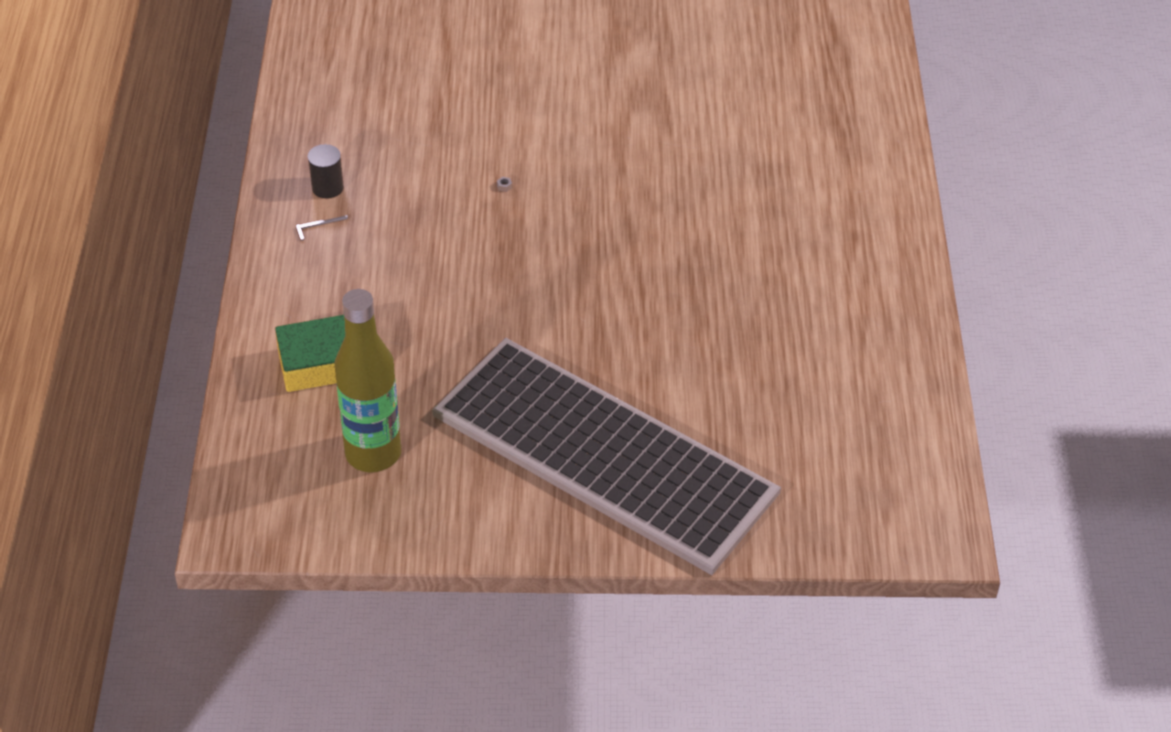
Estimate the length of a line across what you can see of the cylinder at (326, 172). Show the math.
Real size ≈ 6.3 cm
Edge pixels: (323, 144), (329, 198)
Size in pixels = √((329 - 323)² + (198 - 144)²) = 54 px
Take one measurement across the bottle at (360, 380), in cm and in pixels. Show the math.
Real size ≈ 5.8 cm
Edge pixels: (337, 383), (394, 377)
Size in pixels = √((394 - 337)² + (383 - 377)²) = 57 px
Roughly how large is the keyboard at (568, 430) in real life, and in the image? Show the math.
Real size ≈ 35.7 cm
Edge pixels: (469, 373), (747, 532)
Size in pixels = √((747 - 469)² + (532 - 373)²) = 320 px
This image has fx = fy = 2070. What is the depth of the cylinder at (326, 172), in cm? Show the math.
Depth = focal length × real size / size in pixels = 2070 × 6.3 / 54 = 241.5 cm
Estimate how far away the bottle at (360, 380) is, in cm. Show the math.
Depth = focal length × real size / size in pixels = 2070 × 5.8 / 57 = 210.6 cm
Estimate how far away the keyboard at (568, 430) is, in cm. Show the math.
Depth = focal length × real size / size in pixels = 2070 × 35.7 / 320 = 230.9 cm
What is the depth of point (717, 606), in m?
2.869
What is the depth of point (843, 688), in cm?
278.1
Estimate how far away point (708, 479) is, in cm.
214.8
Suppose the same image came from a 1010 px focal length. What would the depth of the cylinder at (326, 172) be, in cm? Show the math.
Depth = focal length × real size / size in pixels = 1010 × 6.3 / 54 = 117.8 cm
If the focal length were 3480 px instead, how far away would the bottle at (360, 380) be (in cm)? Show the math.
Depth = focal length × real size / size in pixels = 3480 × 5.8 / 57 = 354.1 cm
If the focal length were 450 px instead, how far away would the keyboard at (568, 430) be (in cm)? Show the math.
Depth = focal length × real size / size in pixels = 450 × 35.7 / 320 = 50.2 cm
